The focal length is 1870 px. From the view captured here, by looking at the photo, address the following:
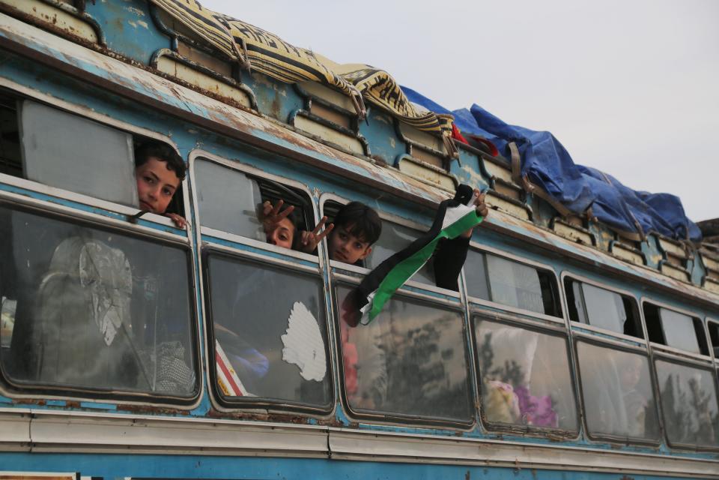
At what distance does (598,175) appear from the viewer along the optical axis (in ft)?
54.9

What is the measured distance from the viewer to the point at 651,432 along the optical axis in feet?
42.5

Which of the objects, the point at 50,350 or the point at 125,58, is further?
the point at 125,58

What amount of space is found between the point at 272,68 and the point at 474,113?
625 centimetres

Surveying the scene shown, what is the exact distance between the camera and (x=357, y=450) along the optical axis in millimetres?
7891

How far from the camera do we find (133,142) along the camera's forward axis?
6805mm

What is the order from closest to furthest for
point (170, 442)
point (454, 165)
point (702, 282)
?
point (170, 442)
point (454, 165)
point (702, 282)

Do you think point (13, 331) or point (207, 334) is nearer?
point (13, 331)

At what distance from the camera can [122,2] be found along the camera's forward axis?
24.9ft

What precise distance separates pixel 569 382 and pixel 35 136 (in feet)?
19.6

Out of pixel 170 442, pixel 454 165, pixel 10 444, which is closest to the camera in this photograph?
pixel 10 444

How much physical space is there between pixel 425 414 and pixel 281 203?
1.72 metres

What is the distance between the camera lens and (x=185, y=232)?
6875mm

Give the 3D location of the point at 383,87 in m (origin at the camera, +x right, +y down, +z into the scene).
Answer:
(0.14, -0.87, 10.71)

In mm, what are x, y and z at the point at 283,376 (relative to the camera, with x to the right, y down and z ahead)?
(-303, 541, 7445)

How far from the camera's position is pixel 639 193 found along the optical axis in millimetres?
18781

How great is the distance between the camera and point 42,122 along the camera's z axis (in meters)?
6.12

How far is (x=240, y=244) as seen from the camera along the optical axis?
7359 millimetres

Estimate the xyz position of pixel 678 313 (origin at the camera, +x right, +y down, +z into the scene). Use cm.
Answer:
(253, 58, 1486)

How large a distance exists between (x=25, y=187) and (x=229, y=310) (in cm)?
147

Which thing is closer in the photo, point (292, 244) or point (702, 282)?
point (292, 244)

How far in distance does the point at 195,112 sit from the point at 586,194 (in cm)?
744

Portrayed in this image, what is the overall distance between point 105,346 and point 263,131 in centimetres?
218
